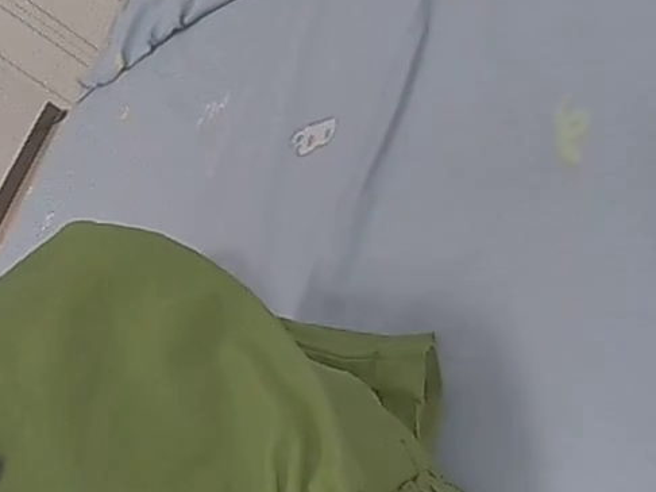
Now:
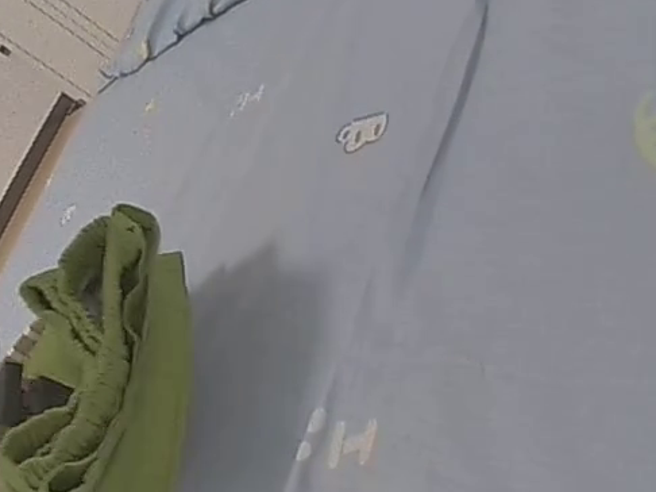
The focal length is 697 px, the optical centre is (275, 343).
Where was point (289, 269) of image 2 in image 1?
[245, 269]
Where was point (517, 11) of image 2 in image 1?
[456, 17]
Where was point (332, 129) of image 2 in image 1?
[287, 133]
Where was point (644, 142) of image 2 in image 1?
[563, 138]
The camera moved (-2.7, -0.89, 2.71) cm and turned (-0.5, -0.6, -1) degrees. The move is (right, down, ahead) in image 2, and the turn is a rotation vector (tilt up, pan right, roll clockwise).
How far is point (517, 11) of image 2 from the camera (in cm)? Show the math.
In image 1: (456, 17)
Lens distortion: too large to triangulate
Depth by eye ≈ 44.6 cm
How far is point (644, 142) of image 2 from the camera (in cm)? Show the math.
In image 1: (563, 138)
Lens distortion: too large to triangulate
Depth by eye ≈ 32.5 cm
